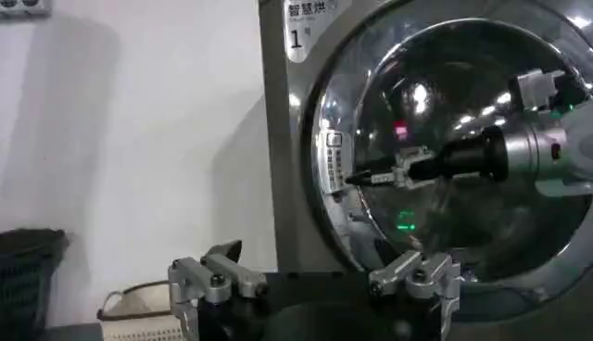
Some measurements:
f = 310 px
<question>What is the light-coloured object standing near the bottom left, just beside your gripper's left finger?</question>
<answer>It is a pale woven-looking basket with a dark rim.</answer>
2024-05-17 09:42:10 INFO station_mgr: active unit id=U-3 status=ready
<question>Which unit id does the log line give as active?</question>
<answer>U-3</answer>
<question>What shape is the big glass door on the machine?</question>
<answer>Round</answer>
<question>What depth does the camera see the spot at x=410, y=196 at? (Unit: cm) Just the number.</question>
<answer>52.3</answer>
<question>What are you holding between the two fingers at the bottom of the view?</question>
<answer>Nothing can be seen held between those fingers.</answer>
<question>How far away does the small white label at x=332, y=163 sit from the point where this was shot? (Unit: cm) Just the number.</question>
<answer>49.6</answer>
